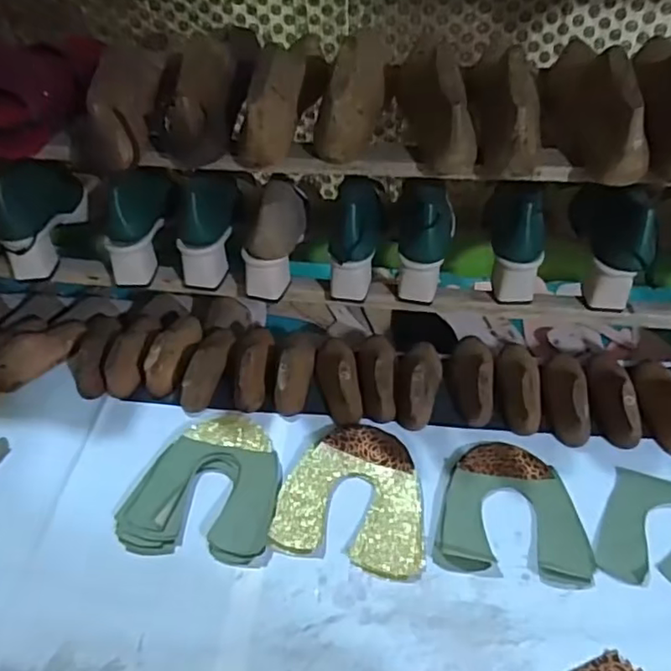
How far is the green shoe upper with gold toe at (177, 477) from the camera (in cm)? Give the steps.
Edge pixels: (115, 514), (273, 514)
Actual size ≈ 18.1 cm
Apparent size = 273 - 115 = 158 px
Focal length ≈ 600 px
Depth = focal length × actual size / apparent size = 600 × 18.1 / 158 = 68.7 cm
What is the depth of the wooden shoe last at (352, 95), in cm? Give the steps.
Edge pixels: (374, 29), (329, 162)
Actual size ≈ 14.5 cm
Apparent size = √((374 - 329)² + (162 - 29)²) = 140 px
Depth = focal length × actual size / apparent size = 600 × 14.5 / 140 = 62.1 cm
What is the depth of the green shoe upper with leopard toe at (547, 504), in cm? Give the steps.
Edge pixels: (437, 544), (590, 545)
Actual size ≈ 16.8 cm
Apparent size = √((590 - 437)² + (545 - 544)²) = 153 px
Depth = focal length × actual size / apparent size = 600 × 16.8 / 153 = 65.9 cm
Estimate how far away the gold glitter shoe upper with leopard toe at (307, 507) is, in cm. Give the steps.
Edge pixels: (271, 521), (423, 521)
Actual size ≈ 16.9 cm
Apparent size = 423 - 271 = 152 px
Depth = focal length × actual size / apparent size = 600 × 16.9 / 152 = 66.7 cm
